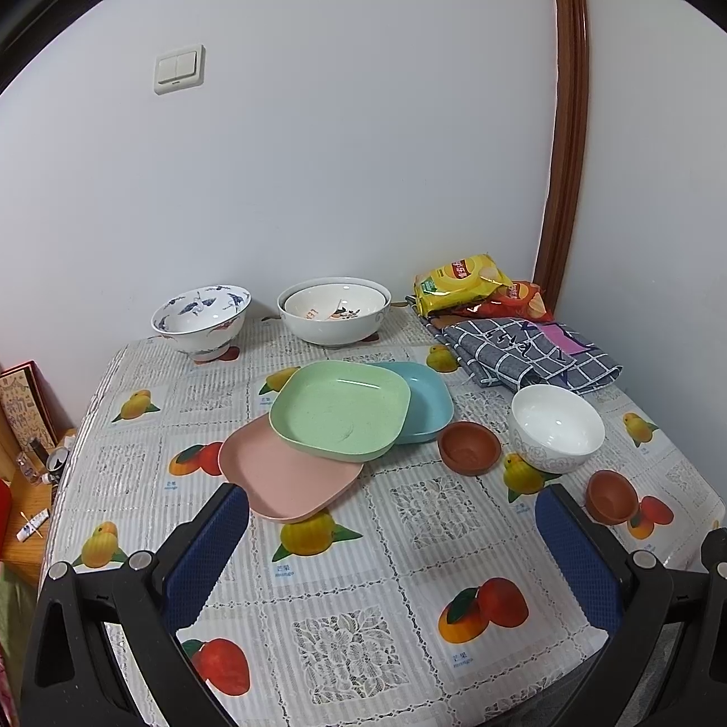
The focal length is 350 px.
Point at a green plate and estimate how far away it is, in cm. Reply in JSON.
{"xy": [337, 410], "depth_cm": 38.7}
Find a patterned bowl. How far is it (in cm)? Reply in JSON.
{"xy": [219, 311], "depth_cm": 56.8}
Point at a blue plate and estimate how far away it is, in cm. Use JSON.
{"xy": [430, 410], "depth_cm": 44.3}
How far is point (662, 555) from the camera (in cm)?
26.7
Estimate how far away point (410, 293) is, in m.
0.72
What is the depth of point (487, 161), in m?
0.59
